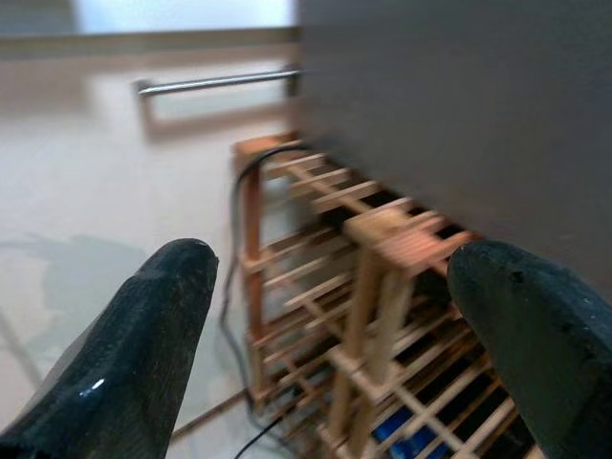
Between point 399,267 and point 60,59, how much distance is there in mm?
340

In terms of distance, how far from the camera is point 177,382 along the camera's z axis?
0.249ft

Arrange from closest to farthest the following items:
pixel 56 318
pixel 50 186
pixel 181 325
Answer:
pixel 181 325, pixel 50 186, pixel 56 318

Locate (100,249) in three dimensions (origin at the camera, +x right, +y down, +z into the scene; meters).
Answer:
(-0.236, 0.029, 0.448)

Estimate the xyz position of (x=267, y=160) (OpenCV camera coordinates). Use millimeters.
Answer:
(-46, -78, 474)

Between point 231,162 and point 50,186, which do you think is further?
point 231,162

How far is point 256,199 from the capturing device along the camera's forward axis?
51.4cm

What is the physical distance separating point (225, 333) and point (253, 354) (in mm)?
89

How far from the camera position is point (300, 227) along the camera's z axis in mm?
619

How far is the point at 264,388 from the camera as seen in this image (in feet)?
2.581

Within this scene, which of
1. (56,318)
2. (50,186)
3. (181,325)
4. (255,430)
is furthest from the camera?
(255,430)

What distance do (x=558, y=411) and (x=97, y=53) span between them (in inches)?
16.12

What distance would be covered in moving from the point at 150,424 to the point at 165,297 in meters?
0.021

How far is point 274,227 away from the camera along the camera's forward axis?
22.71 inches

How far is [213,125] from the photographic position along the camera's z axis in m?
0.452

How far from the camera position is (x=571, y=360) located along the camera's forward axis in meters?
0.064

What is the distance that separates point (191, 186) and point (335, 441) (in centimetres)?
41.2

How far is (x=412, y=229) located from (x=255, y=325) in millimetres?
403

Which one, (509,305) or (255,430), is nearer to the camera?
(509,305)

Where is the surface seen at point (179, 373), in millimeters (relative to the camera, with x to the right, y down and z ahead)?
(-25, 30, 77)

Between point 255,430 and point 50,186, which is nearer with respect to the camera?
point 50,186

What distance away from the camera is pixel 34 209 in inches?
15.22

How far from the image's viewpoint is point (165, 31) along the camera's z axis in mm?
367
